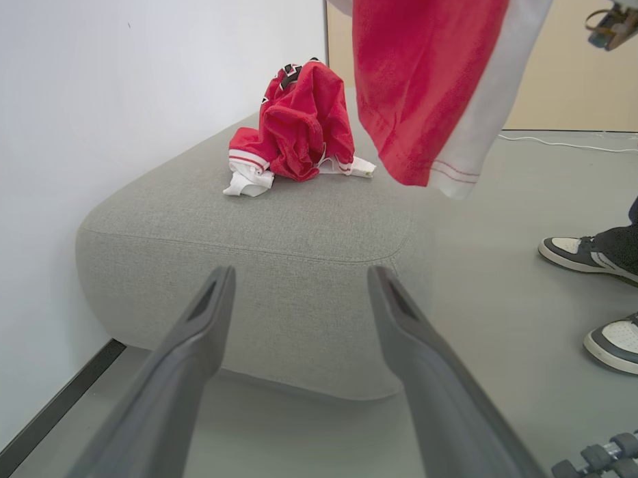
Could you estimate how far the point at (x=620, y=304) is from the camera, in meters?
The camera is 0.728 m from the point at (x=620, y=304).
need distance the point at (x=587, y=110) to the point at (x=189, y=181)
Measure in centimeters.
~200.2 cm
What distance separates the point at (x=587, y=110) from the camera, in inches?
Roughly 65.1 in from the viewpoint.
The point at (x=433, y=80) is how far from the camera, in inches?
About 6.5 in from the camera.
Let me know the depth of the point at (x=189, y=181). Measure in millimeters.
Depth: 512 mm.
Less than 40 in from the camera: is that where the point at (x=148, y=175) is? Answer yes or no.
yes
